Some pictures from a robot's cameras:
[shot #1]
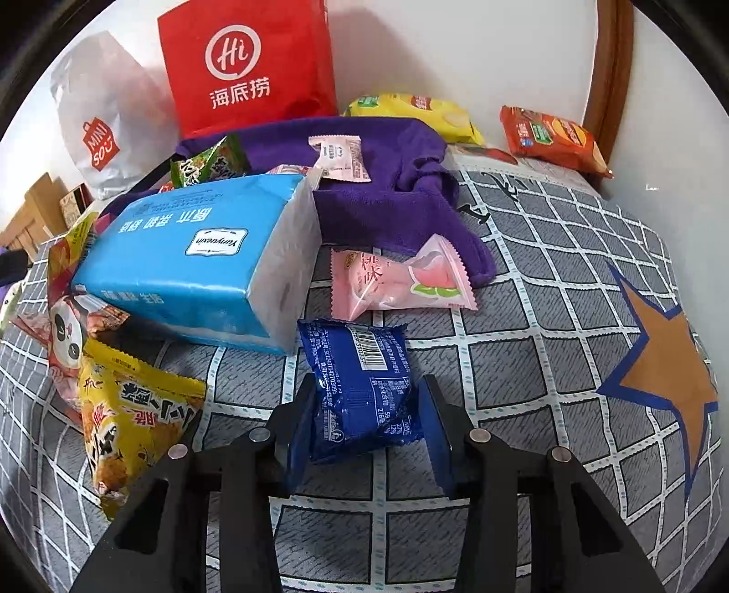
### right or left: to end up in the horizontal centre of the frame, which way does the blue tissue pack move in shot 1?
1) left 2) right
2

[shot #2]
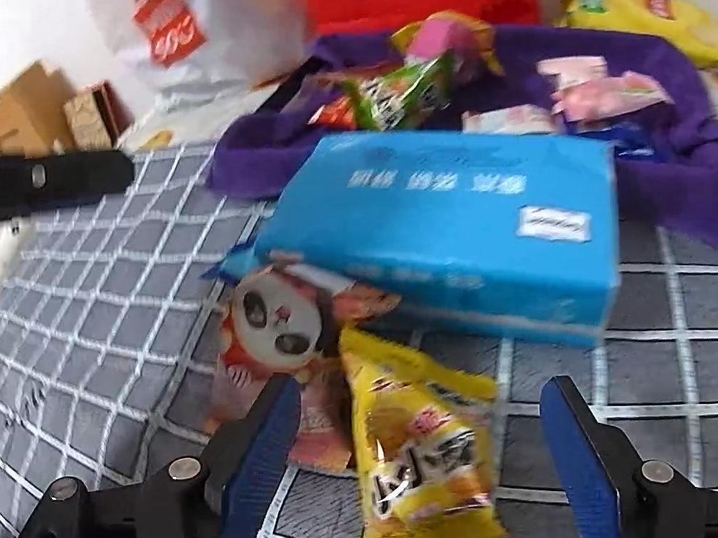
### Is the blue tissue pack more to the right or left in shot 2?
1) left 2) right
2

